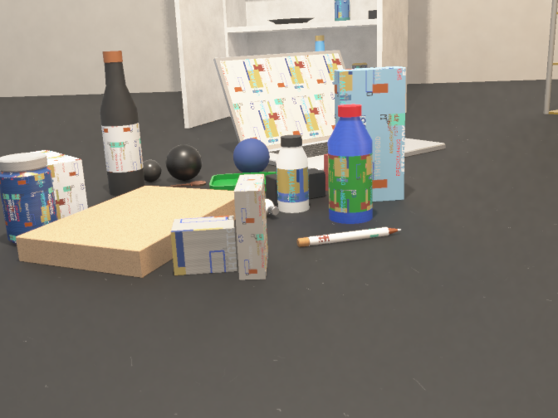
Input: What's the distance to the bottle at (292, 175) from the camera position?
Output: 32.6 inches
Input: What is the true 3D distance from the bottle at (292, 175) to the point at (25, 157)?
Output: 13.6 inches
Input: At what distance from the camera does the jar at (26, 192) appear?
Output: 28.5 inches
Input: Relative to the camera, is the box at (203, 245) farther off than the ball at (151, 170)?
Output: No
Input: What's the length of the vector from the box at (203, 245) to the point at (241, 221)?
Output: 2.2 inches
